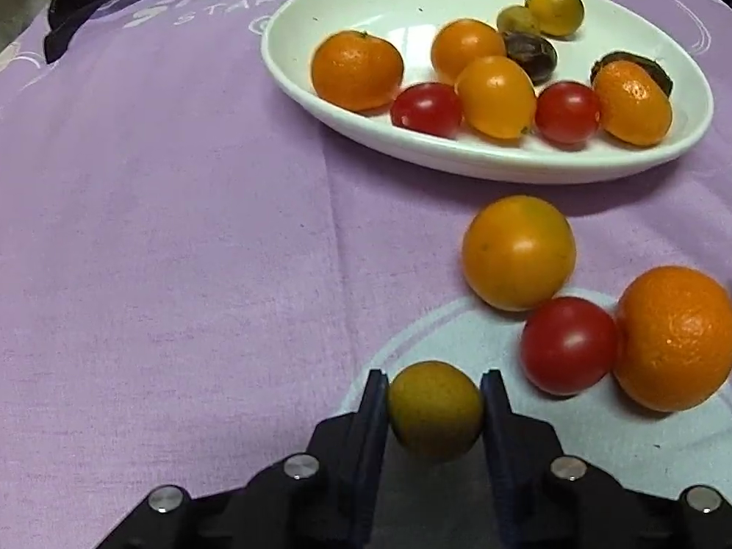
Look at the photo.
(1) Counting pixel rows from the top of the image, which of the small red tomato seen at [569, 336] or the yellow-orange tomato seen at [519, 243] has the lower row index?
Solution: the yellow-orange tomato
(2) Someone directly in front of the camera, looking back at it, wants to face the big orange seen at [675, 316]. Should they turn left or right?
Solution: left
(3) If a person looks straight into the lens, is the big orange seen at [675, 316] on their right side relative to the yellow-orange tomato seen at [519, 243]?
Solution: no
